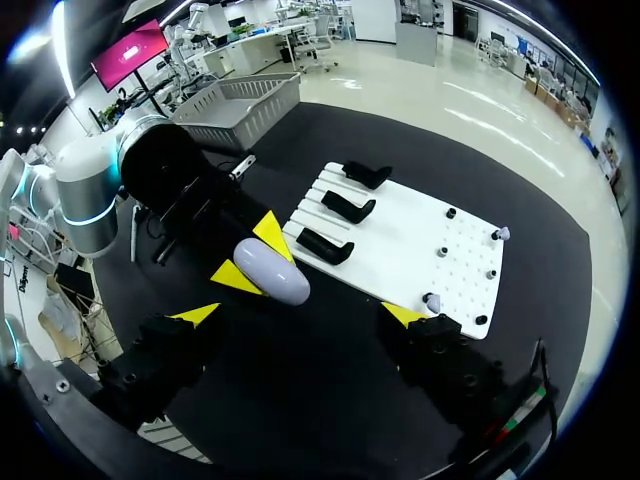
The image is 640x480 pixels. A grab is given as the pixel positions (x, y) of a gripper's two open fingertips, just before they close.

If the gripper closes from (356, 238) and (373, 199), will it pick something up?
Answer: Yes

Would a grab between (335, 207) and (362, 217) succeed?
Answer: No

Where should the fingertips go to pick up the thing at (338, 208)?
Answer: [[343, 224], [353, 200]]

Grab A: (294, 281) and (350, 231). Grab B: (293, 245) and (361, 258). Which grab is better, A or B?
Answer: B

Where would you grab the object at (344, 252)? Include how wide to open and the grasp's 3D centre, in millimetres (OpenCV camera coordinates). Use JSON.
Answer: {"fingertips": [[293, 236], [362, 265]], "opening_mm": 90, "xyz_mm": [21, 20, 242]}

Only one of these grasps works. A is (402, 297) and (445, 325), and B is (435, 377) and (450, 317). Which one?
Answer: A

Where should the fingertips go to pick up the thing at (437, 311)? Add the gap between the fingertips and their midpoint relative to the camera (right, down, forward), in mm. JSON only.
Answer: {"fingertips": [[413, 302], [441, 305]], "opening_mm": 34, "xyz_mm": [127, 76, 191]}

